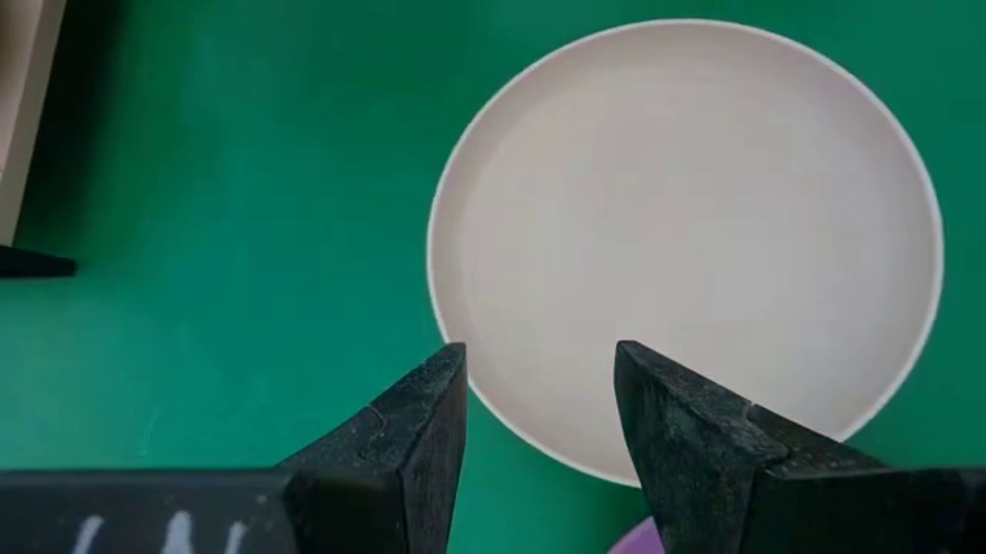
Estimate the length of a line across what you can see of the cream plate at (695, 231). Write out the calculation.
Real span ≈ 19.3 cm
Edges: (432, 298), (932, 190)
Span in pixels = √((932 − 432)² + (298 − 190)²) = 512 px
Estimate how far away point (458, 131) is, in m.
0.264
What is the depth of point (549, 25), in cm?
26.5
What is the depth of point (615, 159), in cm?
23.4
